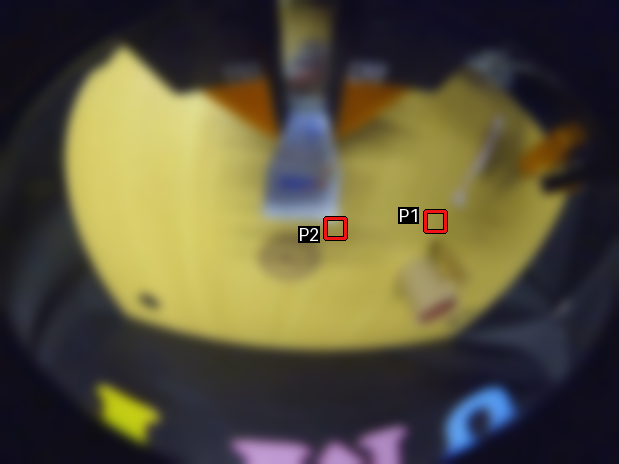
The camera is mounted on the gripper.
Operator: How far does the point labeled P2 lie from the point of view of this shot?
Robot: 28.0 centimetres
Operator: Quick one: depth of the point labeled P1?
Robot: 27.9 centimetres
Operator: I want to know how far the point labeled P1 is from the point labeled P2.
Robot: 15.2 centimetres
